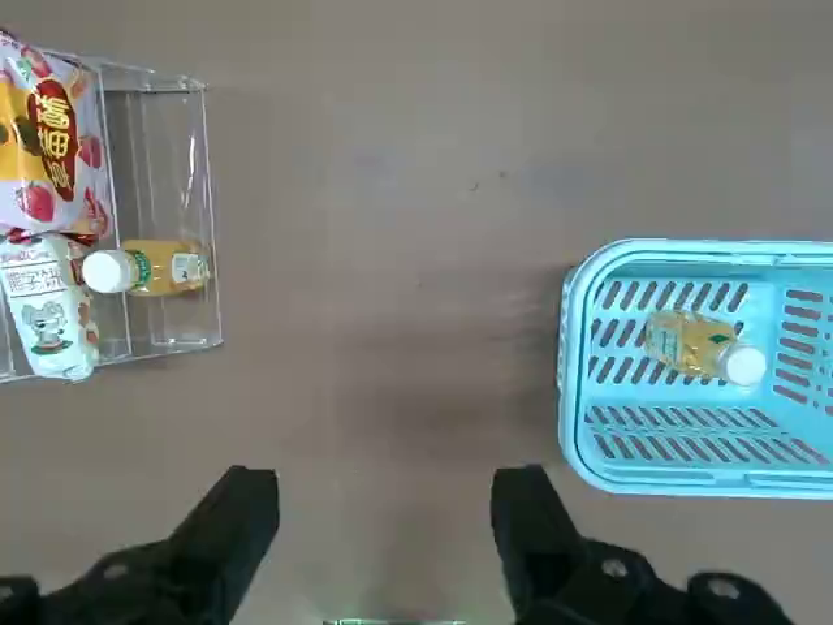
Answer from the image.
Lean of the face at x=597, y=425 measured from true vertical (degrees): 5
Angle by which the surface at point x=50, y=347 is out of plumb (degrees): 75
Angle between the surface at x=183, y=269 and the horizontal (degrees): 84
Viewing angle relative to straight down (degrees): 10
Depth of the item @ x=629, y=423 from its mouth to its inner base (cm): 18.2
